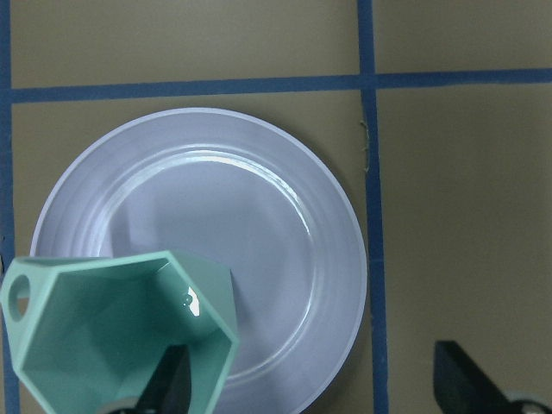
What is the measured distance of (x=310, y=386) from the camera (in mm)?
239

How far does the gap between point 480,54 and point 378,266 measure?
0.505ft

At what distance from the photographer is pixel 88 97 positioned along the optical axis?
262 millimetres

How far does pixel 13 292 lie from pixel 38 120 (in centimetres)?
13.7

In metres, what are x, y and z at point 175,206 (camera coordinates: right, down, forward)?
(-0.066, -0.001, 0.256)

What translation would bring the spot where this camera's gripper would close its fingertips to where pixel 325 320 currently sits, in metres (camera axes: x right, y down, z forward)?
(0.017, 0.011, 0.086)

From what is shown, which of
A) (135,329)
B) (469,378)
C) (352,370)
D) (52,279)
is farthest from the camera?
(352,370)

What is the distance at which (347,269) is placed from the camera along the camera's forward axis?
24.1 cm

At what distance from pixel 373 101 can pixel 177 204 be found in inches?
5.67

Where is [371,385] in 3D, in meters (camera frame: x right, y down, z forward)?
(0.060, 0.114, 0.259)

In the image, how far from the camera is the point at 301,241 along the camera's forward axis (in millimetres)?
254

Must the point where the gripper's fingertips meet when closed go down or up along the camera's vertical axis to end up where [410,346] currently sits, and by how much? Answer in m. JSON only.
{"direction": "down", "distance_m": 0.032}

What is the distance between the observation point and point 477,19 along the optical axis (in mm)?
261

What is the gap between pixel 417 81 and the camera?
261mm

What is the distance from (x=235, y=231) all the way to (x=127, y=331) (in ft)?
0.281

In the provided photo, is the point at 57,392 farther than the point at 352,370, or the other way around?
the point at 352,370

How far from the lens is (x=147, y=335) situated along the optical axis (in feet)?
0.803

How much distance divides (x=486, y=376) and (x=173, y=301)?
0.617 feet

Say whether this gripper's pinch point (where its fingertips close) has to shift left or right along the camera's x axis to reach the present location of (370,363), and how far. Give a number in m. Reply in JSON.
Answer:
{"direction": "right", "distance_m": 0.047}

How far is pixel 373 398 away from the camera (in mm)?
259

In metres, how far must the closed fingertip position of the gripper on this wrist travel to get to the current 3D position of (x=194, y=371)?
0.082

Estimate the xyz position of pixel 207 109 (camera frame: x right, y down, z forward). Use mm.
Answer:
(-42, -59, 237)

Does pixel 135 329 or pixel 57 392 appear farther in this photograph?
pixel 135 329

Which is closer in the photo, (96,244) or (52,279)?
(52,279)

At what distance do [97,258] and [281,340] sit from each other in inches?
5.02

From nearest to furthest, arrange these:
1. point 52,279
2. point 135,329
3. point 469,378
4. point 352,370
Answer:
point 469,378
point 52,279
point 135,329
point 352,370

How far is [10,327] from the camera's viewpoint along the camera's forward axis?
165 millimetres
